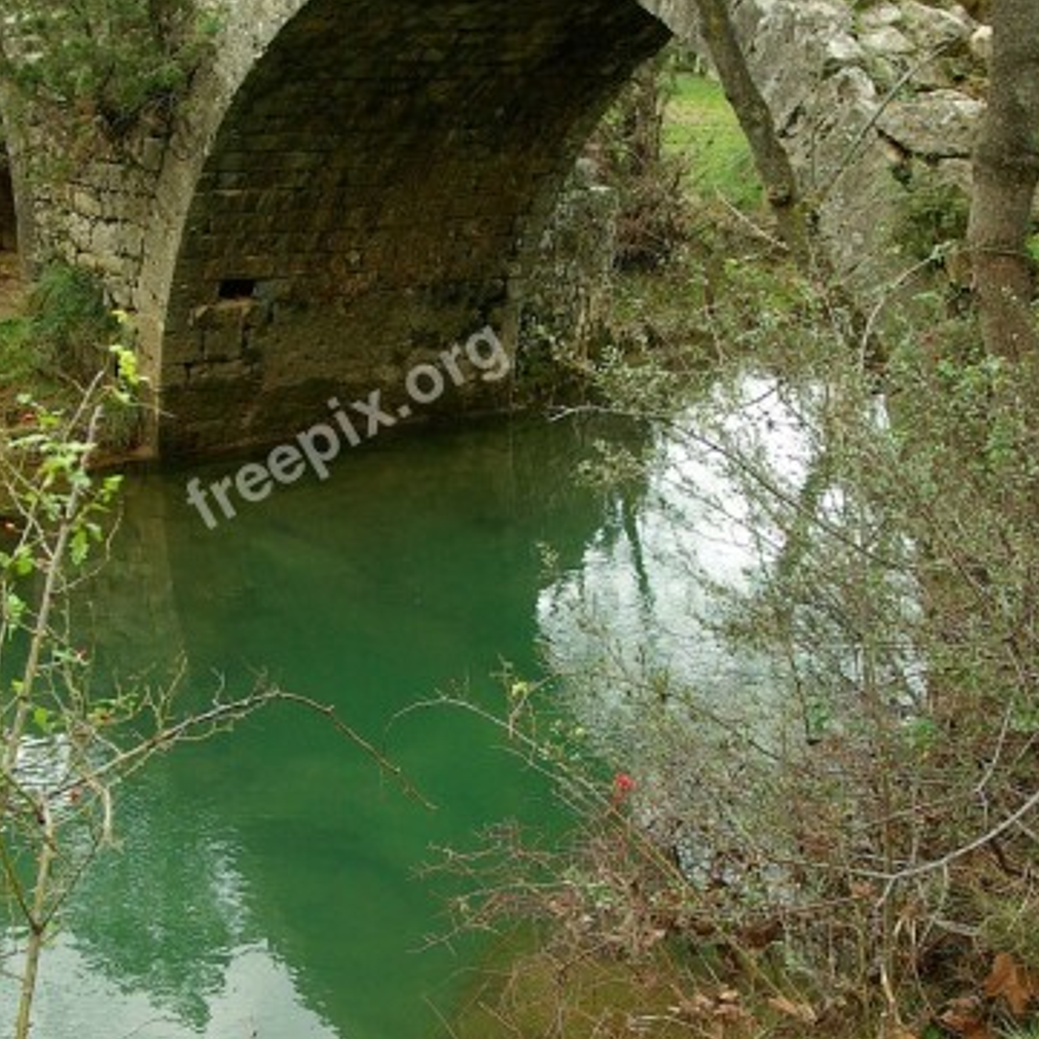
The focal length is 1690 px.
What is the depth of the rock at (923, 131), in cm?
503.5
